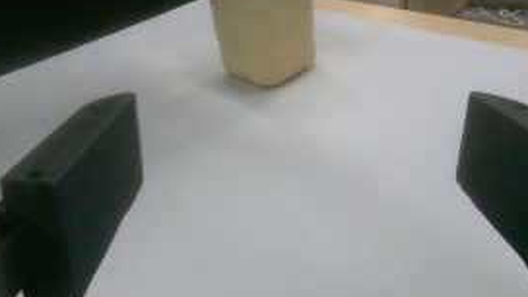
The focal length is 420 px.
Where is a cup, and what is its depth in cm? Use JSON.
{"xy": [261, 20], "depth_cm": 38.1}
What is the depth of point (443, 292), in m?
0.218
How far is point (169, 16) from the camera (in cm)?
64.5
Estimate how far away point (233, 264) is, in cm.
25.0
